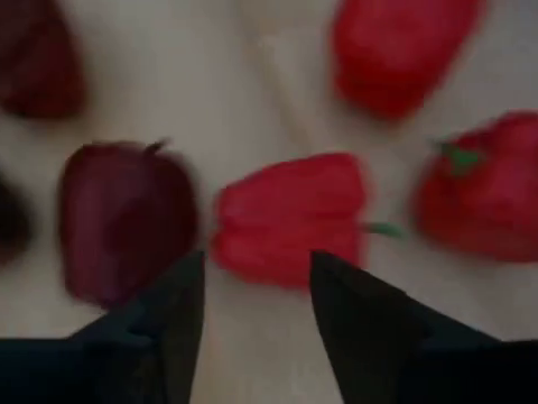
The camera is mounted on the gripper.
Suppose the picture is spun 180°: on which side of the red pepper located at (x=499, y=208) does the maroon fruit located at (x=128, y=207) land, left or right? right
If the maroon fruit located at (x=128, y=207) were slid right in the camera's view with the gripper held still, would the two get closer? yes
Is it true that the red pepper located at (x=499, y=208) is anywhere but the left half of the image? yes
